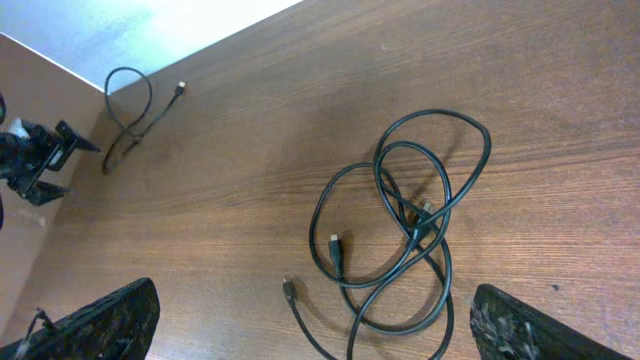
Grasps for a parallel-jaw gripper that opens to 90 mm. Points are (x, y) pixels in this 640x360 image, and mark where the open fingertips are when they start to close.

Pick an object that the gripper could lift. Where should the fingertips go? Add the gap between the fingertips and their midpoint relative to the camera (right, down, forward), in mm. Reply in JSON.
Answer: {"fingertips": [[325, 255], [350, 252]], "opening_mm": 32, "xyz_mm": [24, 87, 378]}

